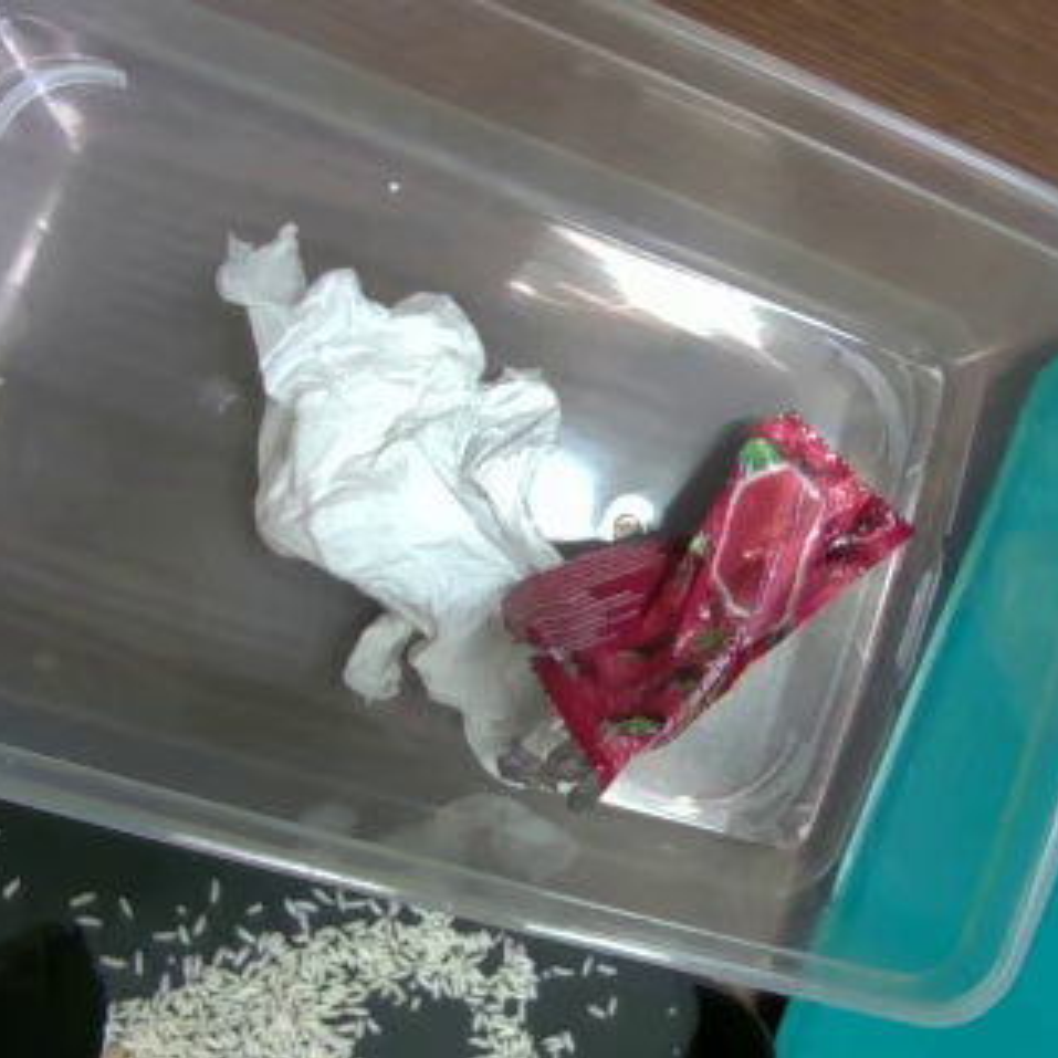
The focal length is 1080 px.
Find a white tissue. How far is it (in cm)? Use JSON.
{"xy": [399, 446], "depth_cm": 26.1}
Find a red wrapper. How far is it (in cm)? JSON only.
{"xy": [651, 618], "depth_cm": 28.8}
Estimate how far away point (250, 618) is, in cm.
30.2
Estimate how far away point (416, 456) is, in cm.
26.1
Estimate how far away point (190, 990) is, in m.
0.302
